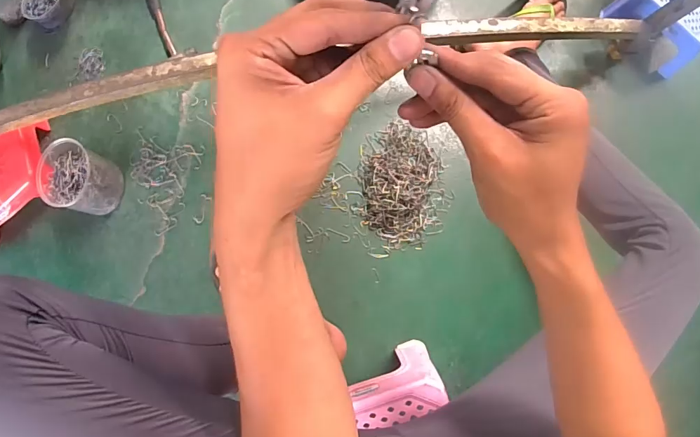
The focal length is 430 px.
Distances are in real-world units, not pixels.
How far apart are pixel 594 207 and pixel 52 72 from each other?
39.16 inches

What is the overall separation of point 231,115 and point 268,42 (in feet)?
0.128

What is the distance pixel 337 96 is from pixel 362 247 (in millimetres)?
515

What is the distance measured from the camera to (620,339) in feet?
0.816

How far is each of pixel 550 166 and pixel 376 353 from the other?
1.758ft

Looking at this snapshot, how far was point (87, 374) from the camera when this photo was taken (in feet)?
0.834

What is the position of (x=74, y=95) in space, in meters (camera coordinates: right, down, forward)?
(-0.407, -0.171, 0.523)

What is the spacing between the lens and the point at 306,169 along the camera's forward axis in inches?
7.88

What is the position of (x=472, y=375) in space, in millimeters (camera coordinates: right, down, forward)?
(210, 277, 698)

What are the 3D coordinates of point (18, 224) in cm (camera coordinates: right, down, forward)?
(-63.8, 2.7, 65.2)

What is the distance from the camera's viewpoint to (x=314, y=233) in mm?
689

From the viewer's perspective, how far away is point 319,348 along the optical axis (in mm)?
276

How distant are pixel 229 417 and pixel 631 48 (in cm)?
93.1

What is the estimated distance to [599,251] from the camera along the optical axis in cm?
55.2

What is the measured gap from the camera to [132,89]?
543 mm

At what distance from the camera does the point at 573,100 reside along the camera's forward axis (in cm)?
20.7

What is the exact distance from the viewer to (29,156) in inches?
22.52
